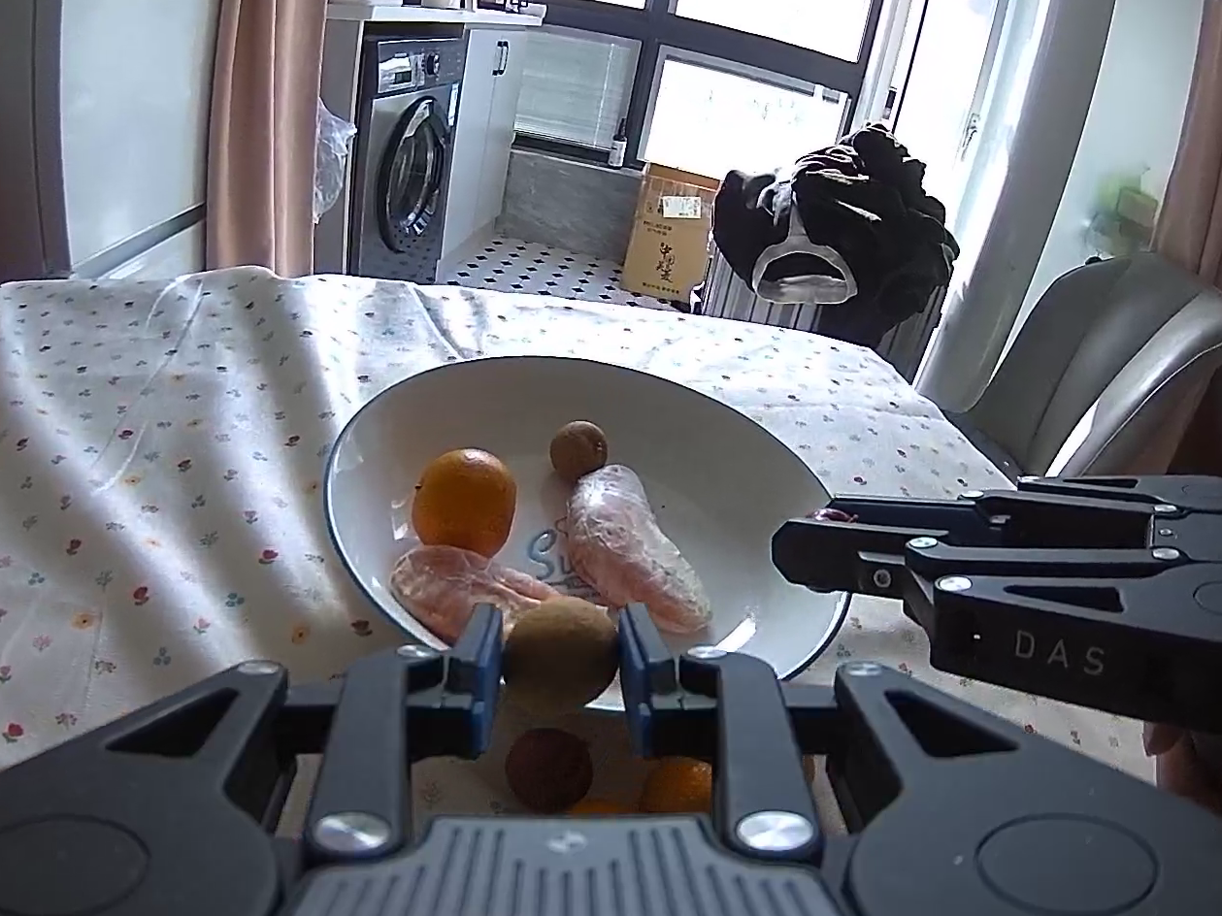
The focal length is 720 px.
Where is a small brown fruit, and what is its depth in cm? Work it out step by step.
Position in the image: (579, 447)
Opposite edges: (552, 464), (604, 434)
Apparent size = √((604 - 552)² + (464 - 434)²) = 60 px
Actual size ≈ 2.7 cm
Distance from the camera = focal length × actual size / apparent size = 720 × 2.7 / 60 = 32.4 cm
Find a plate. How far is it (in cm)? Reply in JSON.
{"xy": [719, 482], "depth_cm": 33.3}
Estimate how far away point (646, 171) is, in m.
2.411
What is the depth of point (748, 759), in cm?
7.2
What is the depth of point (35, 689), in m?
0.186
